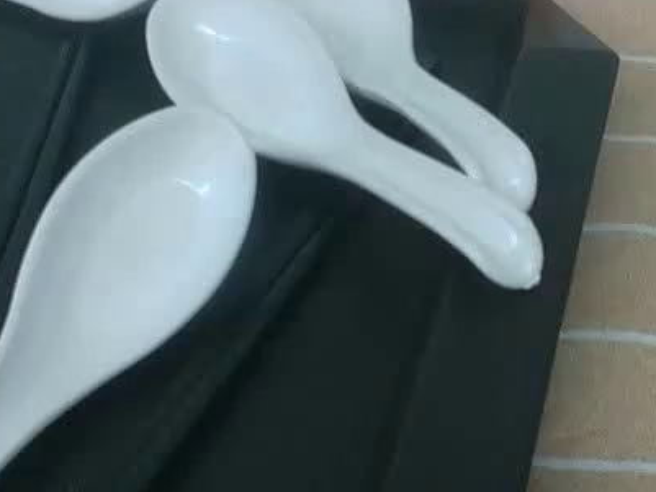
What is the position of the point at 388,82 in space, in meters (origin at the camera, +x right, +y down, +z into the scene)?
(0.015, -0.040, 0.368)

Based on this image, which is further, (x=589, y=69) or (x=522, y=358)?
(x=589, y=69)

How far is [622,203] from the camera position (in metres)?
0.365

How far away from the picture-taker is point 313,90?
37.2cm

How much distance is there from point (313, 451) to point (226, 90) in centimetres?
11.0

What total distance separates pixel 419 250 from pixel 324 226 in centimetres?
2.4

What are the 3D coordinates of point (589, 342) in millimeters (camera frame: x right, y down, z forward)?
(59, 22, 330)

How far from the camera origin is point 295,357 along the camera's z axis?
0.332 metres

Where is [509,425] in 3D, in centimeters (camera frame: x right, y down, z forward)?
(3.4, 3.4, 27.6)

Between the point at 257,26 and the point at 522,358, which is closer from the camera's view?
the point at 522,358

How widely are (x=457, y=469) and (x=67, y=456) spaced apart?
0.296 ft

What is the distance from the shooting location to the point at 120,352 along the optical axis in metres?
0.313

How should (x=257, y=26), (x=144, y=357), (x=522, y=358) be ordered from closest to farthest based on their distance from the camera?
(x=522, y=358)
(x=144, y=357)
(x=257, y=26)

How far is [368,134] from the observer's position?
1.145ft

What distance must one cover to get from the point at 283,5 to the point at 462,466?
0.160m

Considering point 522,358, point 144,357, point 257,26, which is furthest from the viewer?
point 257,26

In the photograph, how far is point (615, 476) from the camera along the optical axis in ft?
0.984

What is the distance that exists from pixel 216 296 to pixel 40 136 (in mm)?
85

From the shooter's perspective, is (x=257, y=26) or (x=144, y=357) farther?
(x=257, y=26)

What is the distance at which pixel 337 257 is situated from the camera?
1.169ft

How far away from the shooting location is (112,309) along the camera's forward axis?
1.042ft

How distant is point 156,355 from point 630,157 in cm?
13.3

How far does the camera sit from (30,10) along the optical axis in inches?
17.65
